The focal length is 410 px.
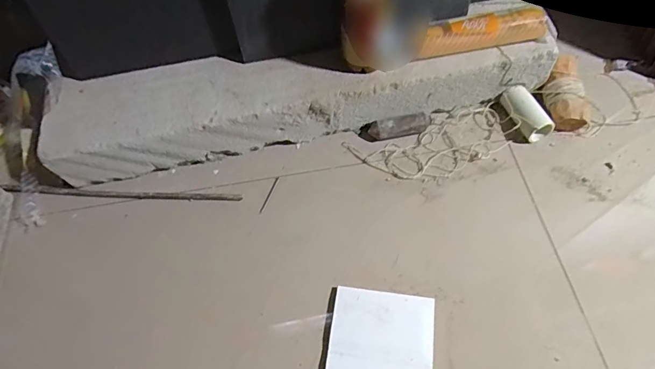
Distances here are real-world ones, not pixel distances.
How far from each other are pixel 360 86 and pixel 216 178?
20.5 cm

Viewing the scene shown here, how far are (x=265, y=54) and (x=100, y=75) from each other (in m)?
0.192

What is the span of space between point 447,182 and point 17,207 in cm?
50.7

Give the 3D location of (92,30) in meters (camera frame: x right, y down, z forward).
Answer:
(-0.253, -0.165, 0.436)

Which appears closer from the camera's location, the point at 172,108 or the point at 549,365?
the point at 549,365

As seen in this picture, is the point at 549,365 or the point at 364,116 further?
the point at 364,116

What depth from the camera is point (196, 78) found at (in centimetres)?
47.3

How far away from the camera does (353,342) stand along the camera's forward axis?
0.388m

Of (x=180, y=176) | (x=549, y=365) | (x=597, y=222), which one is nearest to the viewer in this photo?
(x=549, y=365)

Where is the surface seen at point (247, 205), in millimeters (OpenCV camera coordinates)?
(-94, 25, 473)

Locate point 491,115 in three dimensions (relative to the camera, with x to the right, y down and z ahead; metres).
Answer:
(0.204, -0.086, 0.505)

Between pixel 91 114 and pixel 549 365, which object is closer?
pixel 549 365

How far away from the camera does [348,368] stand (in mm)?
379

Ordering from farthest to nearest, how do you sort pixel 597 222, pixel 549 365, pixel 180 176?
pixel 180 176 > pixel 597 222 > pixel 549 365

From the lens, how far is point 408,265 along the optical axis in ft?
1.402

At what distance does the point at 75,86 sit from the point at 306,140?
27.1 centimetres

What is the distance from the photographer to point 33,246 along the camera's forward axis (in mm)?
468

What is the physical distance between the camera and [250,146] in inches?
19.43

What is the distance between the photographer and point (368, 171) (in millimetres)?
485

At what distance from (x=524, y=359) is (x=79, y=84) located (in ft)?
1.814

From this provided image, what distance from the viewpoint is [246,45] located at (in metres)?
0.455

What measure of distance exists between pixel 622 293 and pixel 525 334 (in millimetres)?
108

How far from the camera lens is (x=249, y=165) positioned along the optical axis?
0.499 meters
